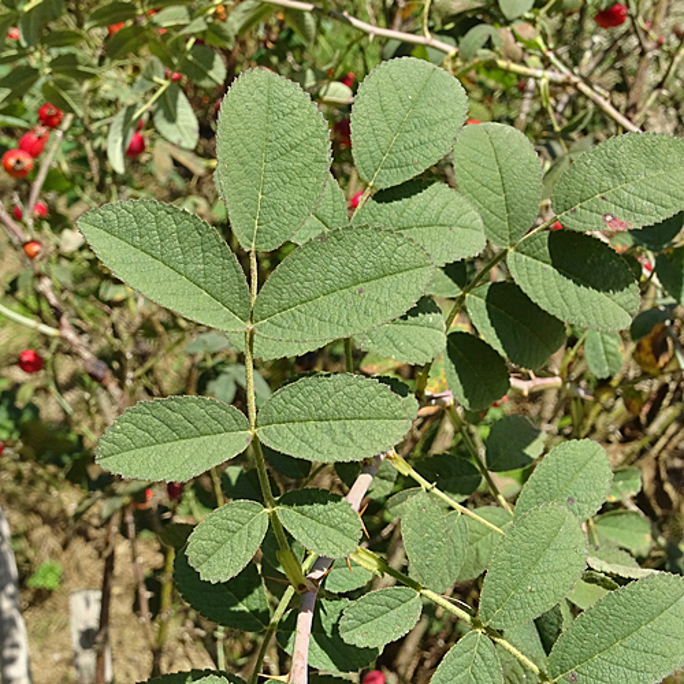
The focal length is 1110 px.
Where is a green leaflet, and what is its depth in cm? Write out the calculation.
Pixel: (270, 158)
Edge pixels: (268, 71), (268, 251)
Span in the image = 251 - 71 = 180 px
Physical span ≈ 3.5 cm
Distance = focal length * physical span / span in the image = 1110 * 3.5 / 180 = 21.6 cm
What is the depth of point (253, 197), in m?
0.219
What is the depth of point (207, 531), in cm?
21.8
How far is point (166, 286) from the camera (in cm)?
21.2
